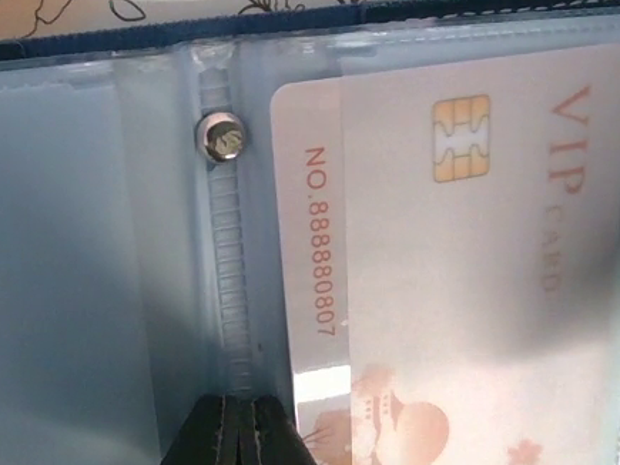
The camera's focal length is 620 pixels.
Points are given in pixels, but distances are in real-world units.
1. Measure the straight-line distance from pixel x=532, y=405 to pixel x=577, y=247.
0.027 m
2. Can you measure pixel x=500, y=129 to pixel x=200, y=144?
0.042 m
3. Tell me how far into the scene pixel x=577, y=247 sits, measured from the camera.
0.100 m
4. From pixel x=513, y=59, how far is pixel x=586, y=216?
0.028 m
